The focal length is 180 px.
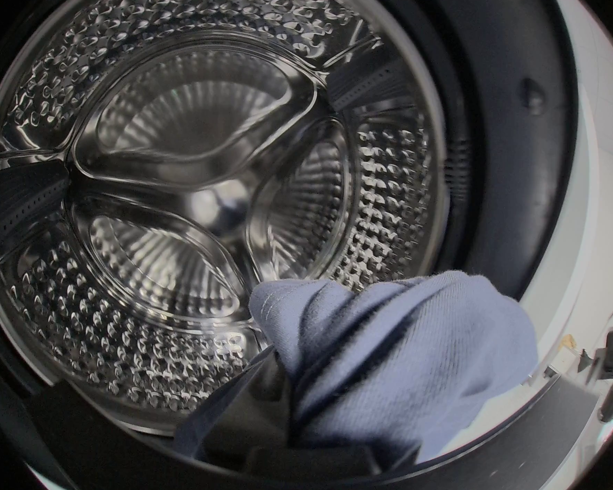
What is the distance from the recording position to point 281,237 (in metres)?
0.320

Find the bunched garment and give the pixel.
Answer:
(405,346)

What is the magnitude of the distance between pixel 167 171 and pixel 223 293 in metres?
0.215

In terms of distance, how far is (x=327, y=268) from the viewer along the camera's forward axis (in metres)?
0.385

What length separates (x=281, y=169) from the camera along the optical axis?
0.252 metres

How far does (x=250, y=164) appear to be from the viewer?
0.228 metres

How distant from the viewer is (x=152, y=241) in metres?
0.224

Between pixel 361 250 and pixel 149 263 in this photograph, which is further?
pixel 361 250

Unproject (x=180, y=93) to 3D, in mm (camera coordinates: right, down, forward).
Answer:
(-160, -189, 152)

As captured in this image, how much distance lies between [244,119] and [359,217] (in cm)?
26.5

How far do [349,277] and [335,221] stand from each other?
0.123m

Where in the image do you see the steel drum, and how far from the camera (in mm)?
(183, 181), 206 mm

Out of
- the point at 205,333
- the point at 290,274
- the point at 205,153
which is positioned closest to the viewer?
the point at 205,153

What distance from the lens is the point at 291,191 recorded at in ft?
0.951

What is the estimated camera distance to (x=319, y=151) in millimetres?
289

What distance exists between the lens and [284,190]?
0.905 ft

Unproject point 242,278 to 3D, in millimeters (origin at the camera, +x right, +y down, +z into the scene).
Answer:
(-111, 58, 301)

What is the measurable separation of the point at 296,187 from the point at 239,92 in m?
0.171

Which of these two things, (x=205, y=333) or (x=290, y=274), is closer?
(x=205, y=333)
